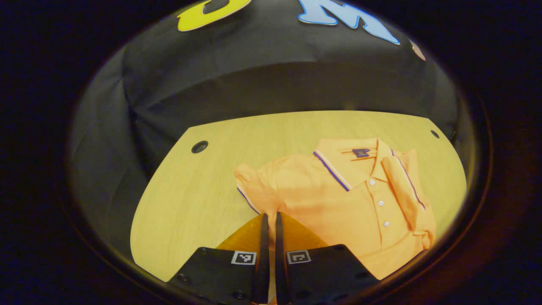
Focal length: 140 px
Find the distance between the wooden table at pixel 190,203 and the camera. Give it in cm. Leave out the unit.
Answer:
23.2
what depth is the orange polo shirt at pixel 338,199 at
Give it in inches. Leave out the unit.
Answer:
7.6
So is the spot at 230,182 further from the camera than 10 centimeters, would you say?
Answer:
yep
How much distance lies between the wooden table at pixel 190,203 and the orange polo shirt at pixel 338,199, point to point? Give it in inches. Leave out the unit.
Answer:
11.2
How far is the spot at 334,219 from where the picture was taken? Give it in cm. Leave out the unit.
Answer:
16.7
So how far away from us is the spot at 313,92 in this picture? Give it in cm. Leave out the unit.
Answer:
40.2
